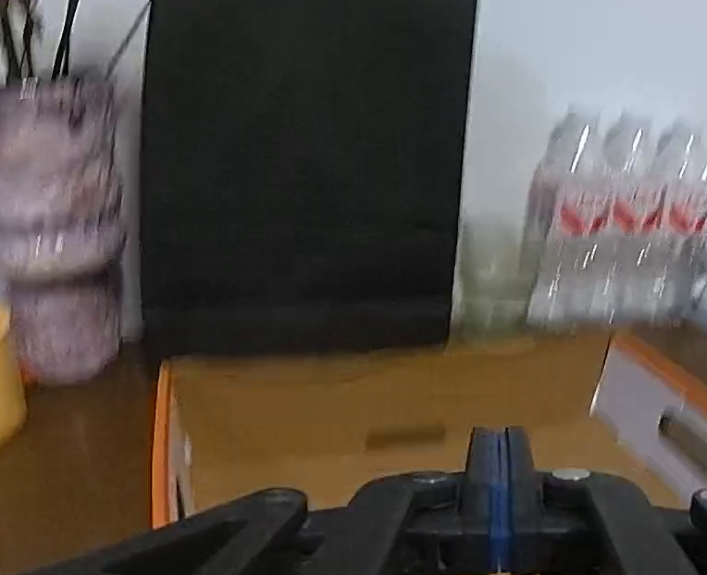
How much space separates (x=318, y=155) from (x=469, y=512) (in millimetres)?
446

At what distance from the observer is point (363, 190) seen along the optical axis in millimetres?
538

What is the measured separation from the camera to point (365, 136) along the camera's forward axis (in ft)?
1.724

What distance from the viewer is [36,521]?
0.385m

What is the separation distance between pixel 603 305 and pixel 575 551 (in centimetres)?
65.0

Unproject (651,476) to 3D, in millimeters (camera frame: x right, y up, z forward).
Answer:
(204, -135, 440)

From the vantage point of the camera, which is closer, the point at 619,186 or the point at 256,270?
the point at 256,270

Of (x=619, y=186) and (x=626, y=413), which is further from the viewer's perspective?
(x=619, y=186)

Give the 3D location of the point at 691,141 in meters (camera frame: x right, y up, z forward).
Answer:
(0.348, 0.155, 0.647)

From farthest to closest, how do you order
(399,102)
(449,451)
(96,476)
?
(399,102) → (449,451) → (96,476)

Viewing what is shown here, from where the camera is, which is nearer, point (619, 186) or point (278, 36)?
point (278, 36)

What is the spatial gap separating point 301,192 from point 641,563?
0.479 m

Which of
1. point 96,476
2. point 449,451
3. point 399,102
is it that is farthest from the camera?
point 399,102

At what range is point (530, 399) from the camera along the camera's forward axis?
0.500 meters

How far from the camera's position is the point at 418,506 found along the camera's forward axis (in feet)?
0.341

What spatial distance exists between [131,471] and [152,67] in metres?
0.286

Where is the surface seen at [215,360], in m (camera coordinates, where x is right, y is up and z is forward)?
(-0.115, -0.059, 0.560)

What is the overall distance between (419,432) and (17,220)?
1.127 ft

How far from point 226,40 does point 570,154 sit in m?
0.346

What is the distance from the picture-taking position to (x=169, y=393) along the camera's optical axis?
41.1cm

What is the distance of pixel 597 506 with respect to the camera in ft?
0.299

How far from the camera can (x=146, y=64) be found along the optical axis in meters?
0.484

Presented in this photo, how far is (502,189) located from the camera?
68.0 cm
